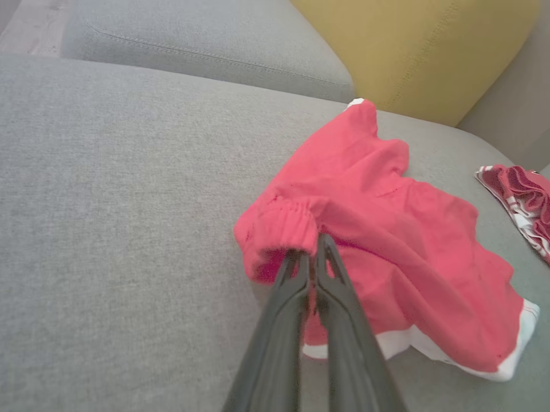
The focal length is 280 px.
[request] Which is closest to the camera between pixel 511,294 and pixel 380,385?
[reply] Pixel 380,385.
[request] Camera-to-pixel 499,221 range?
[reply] 336 mm.
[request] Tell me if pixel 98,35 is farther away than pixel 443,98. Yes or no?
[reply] No.
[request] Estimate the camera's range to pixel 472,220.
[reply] 267 mm.
